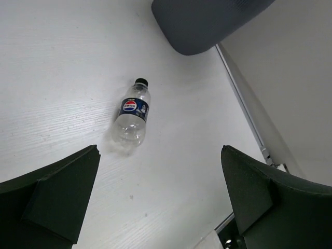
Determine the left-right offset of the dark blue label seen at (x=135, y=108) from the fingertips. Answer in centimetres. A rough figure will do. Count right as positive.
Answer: -5
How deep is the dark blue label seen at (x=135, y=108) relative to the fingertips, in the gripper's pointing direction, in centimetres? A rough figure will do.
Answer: 19
